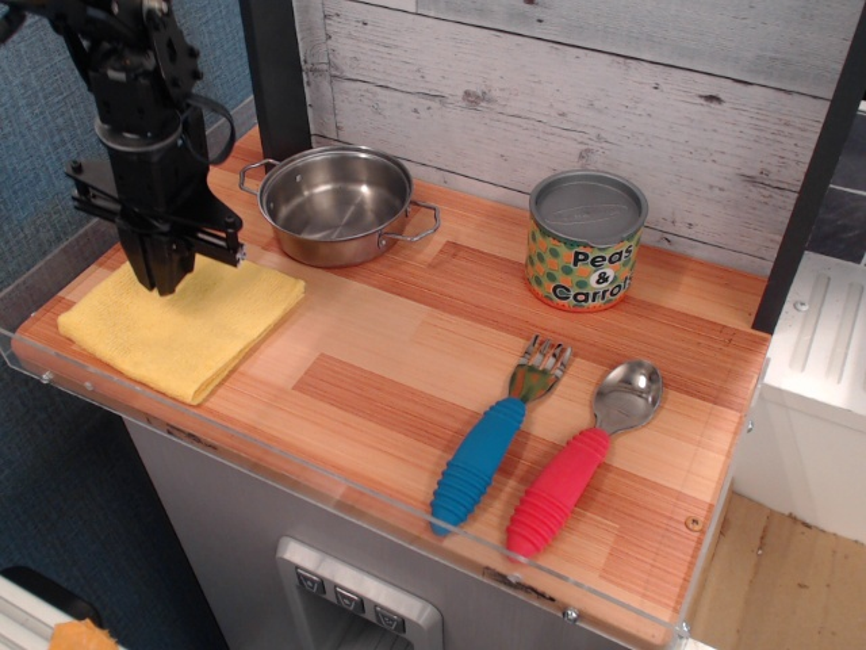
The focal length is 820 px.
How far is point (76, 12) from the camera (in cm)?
31.1
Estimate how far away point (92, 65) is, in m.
0.373
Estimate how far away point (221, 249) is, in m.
0.441
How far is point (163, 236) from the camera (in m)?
0.438
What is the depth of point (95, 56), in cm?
38.7
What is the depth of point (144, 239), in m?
0.456
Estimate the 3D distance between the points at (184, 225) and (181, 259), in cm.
2.1
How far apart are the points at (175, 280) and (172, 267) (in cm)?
1.3
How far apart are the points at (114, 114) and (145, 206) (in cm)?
5.6
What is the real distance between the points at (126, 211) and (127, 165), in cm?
4.2
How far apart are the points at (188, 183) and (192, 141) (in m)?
0.024
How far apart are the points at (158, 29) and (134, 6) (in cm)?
1.8
